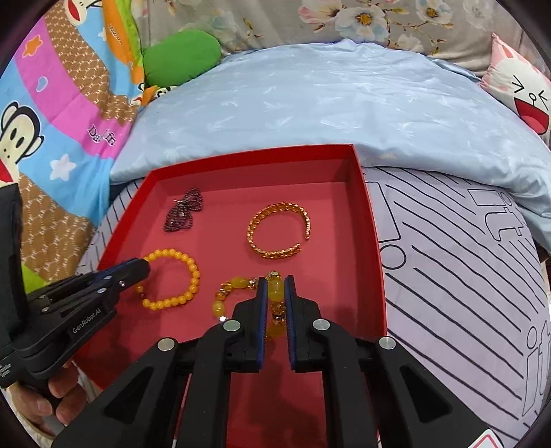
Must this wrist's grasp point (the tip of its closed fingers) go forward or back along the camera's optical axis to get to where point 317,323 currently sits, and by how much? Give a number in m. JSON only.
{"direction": "back", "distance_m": 0.049}

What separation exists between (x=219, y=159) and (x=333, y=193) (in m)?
0.12

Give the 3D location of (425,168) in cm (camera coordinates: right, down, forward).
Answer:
(17.2, -7.3, 19.5)

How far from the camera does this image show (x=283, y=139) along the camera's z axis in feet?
0.75

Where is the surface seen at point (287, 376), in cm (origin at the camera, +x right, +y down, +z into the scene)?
(0.7, 10.0, 12.3)

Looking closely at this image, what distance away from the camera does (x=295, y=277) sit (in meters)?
0.17

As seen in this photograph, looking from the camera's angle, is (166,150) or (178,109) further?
(178,109)

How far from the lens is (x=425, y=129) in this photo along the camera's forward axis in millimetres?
209

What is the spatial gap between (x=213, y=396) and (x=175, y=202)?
250mm

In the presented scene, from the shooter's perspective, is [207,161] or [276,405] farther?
[207,161]

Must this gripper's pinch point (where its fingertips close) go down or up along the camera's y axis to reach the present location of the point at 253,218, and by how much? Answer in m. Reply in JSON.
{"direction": "up", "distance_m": 0.049}

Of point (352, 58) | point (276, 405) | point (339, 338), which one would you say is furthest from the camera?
point (352, 58)

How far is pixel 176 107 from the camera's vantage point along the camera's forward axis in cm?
40.6

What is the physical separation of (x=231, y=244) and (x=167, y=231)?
89mm

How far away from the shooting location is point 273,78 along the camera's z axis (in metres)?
0.39

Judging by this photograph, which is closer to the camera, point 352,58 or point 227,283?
point 227,283

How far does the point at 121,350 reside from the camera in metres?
0.15

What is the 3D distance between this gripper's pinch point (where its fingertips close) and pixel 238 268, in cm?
6.4

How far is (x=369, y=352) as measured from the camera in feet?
0.22

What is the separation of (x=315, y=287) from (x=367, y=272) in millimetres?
44

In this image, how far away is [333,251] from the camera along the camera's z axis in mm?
175

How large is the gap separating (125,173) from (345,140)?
0.35 m

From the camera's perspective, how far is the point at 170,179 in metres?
0.24

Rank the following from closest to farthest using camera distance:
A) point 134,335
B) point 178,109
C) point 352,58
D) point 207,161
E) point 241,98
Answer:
1. point 134,335
2. point 207,161
3. point 241,98
4. point 178,109
5. point 352,58

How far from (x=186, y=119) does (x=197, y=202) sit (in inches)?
8.59

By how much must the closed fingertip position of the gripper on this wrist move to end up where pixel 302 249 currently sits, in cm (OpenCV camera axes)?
(2.1, -2.2, 5.3)

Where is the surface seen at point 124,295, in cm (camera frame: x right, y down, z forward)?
(-16.8, 7.1, 18.4)
